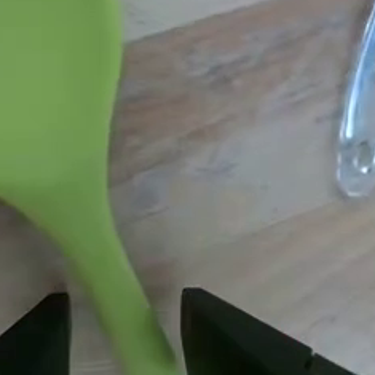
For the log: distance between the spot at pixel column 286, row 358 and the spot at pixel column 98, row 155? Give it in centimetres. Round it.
~4 cm

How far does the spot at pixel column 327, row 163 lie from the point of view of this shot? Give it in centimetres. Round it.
~12 cm

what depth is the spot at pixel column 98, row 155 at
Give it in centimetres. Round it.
~9 cm

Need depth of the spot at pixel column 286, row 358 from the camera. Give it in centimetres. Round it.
~8 cm

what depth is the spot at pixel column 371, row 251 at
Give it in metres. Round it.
~0.13 m

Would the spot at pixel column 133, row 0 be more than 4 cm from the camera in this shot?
Yes

